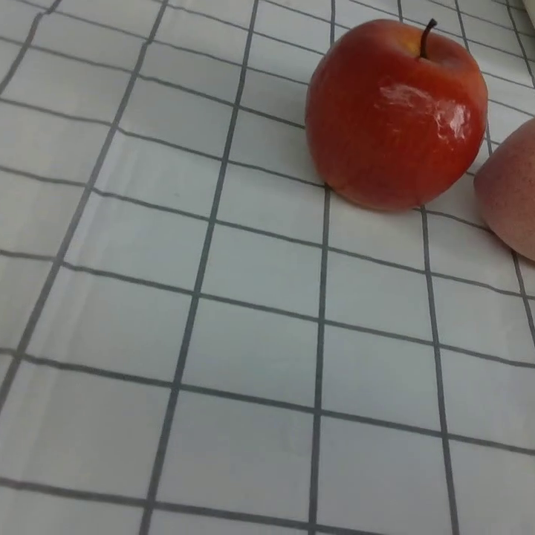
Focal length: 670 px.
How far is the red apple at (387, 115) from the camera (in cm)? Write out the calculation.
Actual size ~ 7.2 cm
Edges: (305, 115), (485, 115)
Size in the image = 485 - 305 = 180 px
Depth = focal length * actual size / size in the image = 670 * 7.2 / 180 = 26.8 cm
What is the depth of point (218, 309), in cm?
23.1
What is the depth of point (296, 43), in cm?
36.7
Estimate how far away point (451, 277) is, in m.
0.285
